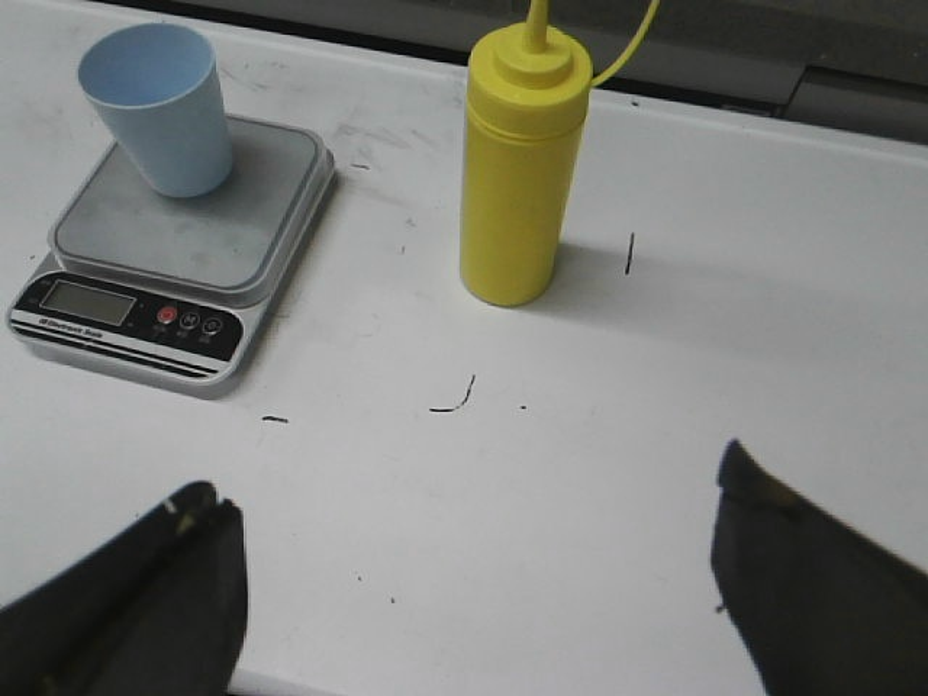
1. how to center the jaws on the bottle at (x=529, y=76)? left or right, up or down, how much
Right: 2.8 centimetres / up: 6.5 centimetres
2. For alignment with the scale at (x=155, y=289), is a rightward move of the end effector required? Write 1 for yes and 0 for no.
0
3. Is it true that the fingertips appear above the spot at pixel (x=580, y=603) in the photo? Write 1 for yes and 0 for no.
1
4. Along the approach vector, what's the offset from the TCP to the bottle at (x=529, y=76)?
About 25.8 centimetres
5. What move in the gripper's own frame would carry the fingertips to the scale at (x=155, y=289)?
Left: 19.4 centimetres / down: 6.1 centimetres / forward: 32.7 centimetres
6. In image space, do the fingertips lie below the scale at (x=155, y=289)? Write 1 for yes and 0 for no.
1
